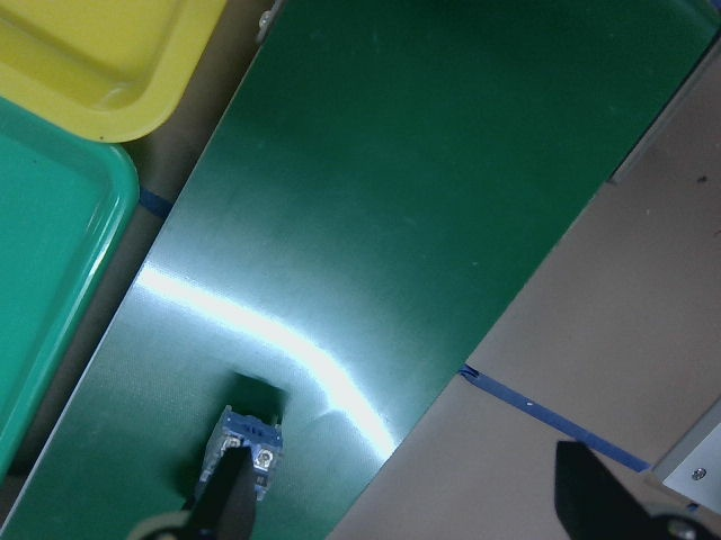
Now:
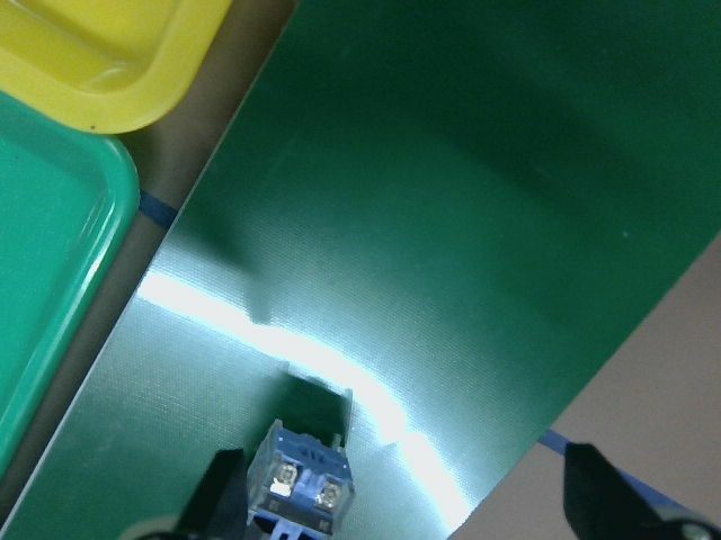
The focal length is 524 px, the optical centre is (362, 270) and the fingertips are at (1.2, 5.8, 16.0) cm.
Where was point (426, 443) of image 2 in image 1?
[354, 408]
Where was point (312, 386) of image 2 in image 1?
[257, 381]
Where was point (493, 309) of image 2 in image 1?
[407, 289]
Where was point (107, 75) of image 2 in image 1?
[111, 95]
